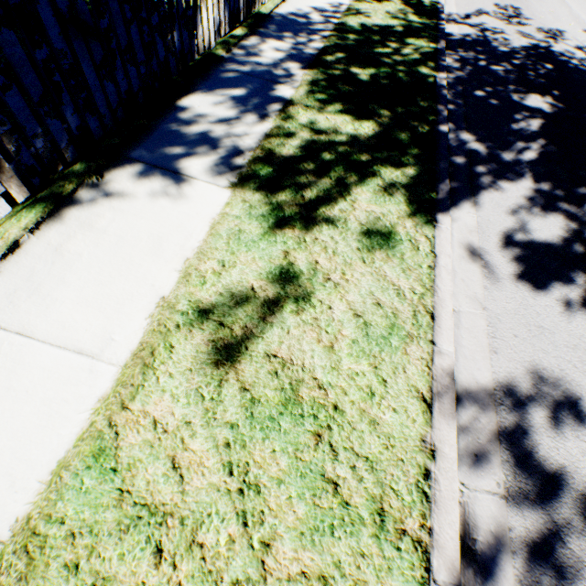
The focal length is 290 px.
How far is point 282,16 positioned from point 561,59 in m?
6.35

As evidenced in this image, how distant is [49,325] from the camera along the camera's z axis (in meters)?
1.85

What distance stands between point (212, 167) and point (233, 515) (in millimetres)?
2772

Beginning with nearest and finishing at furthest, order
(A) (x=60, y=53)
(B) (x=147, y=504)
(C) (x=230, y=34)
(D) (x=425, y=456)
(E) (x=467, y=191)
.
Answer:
(B) (x=147, y=504) → (D) (x=425, y=456) → (A) (x=60, y=53) → (E) (x=467, y=191) → (C) (x=230, y=34)

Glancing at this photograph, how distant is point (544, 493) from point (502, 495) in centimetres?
29

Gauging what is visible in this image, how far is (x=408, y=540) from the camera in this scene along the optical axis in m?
1.52

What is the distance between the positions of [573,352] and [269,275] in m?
2.59

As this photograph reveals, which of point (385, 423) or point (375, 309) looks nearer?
point (385, 423)

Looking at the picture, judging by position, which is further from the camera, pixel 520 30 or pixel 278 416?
pixel 520 30

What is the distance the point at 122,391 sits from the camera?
1705 mm

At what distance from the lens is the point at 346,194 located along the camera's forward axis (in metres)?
2.91

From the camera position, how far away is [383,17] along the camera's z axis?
6.03m

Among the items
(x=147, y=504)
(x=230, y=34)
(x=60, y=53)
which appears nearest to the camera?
(x=147, y=504)

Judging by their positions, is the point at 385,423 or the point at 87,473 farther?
the point at 385,423

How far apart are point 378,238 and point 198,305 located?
5.46 ft

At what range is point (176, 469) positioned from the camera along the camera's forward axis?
5.07 feet

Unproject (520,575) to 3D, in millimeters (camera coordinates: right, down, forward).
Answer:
(1247, 1548, 1605)

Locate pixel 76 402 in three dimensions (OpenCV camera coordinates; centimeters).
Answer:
(-122, 62, 165)

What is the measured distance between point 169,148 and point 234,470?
2.89 metres

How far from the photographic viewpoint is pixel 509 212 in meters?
3.32

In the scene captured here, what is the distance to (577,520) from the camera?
5.84ft

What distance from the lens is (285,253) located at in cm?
241

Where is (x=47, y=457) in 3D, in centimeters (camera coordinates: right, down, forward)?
(-126, 84, 150)
